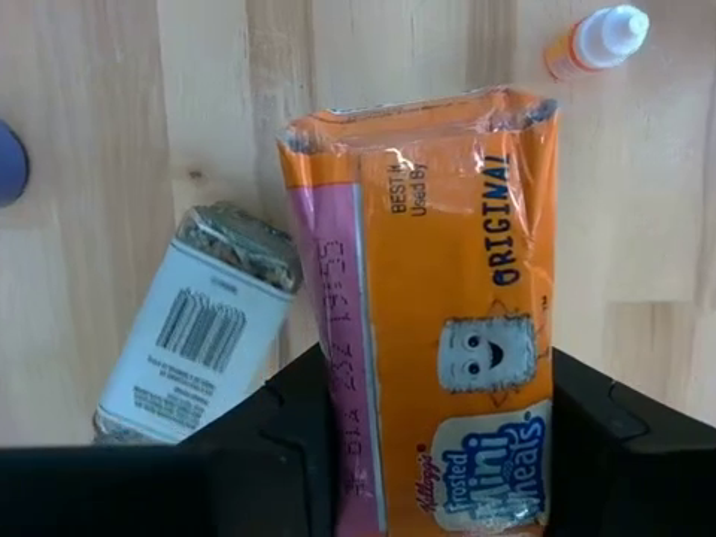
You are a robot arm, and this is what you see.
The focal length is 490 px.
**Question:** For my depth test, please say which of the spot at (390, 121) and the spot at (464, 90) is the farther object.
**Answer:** the spot at (464, 90)

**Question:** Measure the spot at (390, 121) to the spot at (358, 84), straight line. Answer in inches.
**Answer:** 5 in

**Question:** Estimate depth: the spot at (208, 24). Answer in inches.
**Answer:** 7 in

